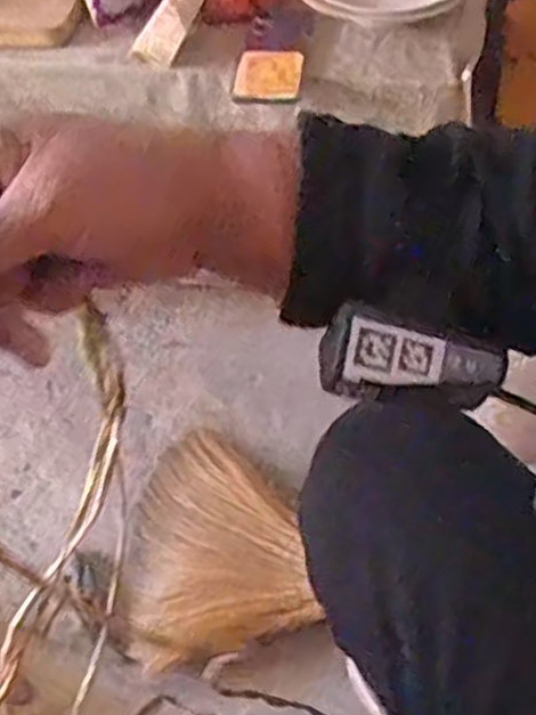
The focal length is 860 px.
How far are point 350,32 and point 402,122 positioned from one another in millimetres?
144

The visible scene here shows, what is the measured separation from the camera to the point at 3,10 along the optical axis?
119.4 cm

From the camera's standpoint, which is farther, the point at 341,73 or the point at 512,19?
the point at 512,19

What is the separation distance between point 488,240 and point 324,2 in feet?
2.681

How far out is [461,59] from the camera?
106.4cm

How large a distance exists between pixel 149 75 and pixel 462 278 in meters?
0.818

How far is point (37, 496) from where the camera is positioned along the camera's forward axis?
4.014ft

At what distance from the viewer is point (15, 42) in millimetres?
1112

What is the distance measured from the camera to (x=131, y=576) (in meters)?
1.066

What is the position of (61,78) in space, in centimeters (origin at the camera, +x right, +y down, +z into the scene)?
(-26.0, -35.4, 111.2)

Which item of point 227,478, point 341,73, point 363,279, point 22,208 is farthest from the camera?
point 227,478

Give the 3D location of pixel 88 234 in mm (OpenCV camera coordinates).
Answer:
(-66, -46, 326)

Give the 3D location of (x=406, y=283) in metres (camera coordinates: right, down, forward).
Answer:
(0.060, -0.032, 0.370)

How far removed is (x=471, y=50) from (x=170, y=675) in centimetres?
84.3

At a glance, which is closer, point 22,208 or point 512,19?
point 22,208

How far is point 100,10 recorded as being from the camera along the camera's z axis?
1.115 meters

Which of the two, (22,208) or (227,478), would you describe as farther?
(227,478)

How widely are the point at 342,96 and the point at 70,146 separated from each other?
731 mm

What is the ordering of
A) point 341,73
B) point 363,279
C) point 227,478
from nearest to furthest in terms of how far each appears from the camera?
1. point 363,279
2. point 341,73
3. point 227,478

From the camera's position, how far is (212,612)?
982mm

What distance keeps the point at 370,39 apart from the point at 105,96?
346 mm

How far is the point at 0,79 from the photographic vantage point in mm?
1133

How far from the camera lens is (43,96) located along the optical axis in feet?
3.729
